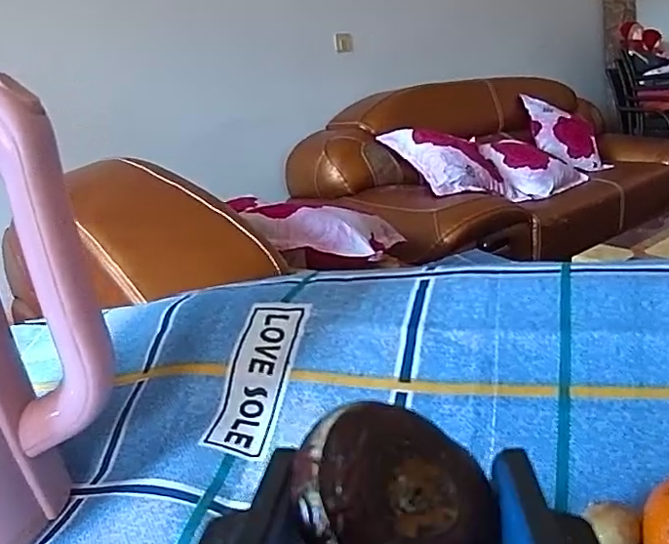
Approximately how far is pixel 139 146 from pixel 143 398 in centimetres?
200.9

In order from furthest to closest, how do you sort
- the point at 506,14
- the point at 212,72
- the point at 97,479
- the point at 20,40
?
the point at 506,14, the point at 212,72, the point at 20,40, the point at 97,479

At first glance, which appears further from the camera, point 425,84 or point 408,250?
point 425,84

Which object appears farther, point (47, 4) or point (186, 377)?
point (47, 4)

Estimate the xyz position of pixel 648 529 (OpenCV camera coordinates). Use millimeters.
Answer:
(111, 92, 178)

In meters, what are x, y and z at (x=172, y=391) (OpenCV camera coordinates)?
(-0.091, 0.065, 0.319)

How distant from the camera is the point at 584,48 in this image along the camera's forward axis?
12.071 ft

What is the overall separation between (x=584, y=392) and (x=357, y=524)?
0.672 feet

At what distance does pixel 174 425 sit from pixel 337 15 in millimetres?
2586

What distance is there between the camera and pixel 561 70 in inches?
140.00

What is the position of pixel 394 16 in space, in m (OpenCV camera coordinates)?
(0.269, -1.261, 2.743)

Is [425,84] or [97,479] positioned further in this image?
[425,84]

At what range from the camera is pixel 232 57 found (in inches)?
90.73

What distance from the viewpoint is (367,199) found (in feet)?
7.096

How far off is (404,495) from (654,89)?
154.69 inches

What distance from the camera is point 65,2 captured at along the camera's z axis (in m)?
1.861

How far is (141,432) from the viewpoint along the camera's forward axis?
1.003ft

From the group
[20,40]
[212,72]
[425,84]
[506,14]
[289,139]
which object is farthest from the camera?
[506,14]

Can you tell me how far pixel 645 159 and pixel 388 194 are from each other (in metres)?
1.662

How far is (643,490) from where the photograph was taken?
21.9 cm

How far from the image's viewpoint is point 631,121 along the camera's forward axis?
3456 millimetres

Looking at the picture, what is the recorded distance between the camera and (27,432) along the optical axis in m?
0.249

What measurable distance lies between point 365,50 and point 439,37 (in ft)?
1.650
